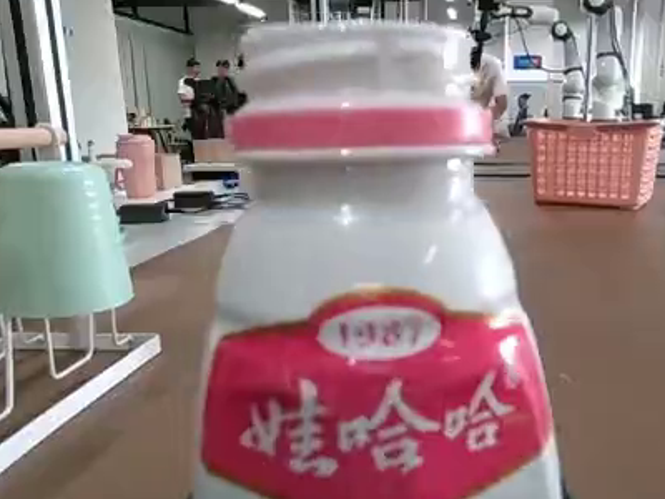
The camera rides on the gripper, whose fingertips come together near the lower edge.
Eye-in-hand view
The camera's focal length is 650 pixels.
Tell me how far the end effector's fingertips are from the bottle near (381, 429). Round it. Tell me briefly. Close to 3 in.
